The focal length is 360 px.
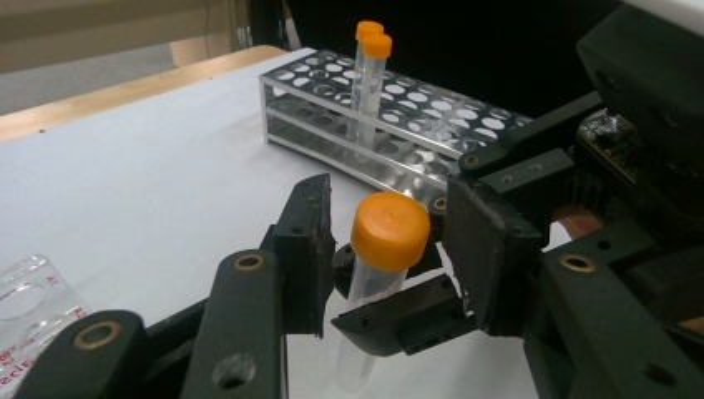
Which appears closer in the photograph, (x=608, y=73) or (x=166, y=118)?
(x=608, y=73)

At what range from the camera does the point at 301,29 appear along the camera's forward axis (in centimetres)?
147.6

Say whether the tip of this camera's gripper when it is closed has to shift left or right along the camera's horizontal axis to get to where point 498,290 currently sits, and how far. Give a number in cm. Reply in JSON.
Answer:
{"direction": "right", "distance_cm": 2.1}

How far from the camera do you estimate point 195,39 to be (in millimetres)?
1715

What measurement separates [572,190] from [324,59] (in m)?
0.31

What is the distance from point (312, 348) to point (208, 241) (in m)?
0.12

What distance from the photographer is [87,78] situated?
1.91 m

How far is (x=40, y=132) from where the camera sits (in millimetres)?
353

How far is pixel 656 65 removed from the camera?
0.267ft

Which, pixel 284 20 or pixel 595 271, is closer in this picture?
pixel 595 271

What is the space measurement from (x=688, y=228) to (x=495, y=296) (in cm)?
5.7

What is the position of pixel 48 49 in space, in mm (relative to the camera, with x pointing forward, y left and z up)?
(1223, 1034, 515)

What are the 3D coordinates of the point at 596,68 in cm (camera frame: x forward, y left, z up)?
(9.9, -6.8, 3.6)

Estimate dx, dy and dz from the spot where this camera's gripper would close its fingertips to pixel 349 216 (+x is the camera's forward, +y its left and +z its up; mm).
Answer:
(194, 12, -12)

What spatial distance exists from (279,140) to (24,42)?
1357mm

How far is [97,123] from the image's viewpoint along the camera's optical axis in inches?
14.75

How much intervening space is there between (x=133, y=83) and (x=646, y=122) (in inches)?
22.44

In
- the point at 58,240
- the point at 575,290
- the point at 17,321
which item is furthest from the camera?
the point at 58,240

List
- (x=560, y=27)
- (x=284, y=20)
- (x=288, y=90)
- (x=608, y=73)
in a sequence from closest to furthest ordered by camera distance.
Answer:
(x=608, y=73)
(x=288, y=90)
(x=560, y=27)
(x=284, y=20)

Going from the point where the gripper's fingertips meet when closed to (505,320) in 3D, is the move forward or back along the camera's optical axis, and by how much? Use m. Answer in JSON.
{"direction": "back", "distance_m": 0.034}

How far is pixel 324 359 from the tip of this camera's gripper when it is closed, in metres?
0.14

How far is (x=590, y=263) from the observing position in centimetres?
6.7

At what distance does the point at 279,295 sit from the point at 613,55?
0.322 ft

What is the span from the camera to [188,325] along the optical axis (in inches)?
2.78

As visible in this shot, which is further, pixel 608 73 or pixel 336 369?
pixel 336 369

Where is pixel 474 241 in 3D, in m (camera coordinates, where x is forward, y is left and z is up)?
(0.084, -0.028, -0.010)

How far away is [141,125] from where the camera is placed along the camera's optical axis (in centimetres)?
38.2
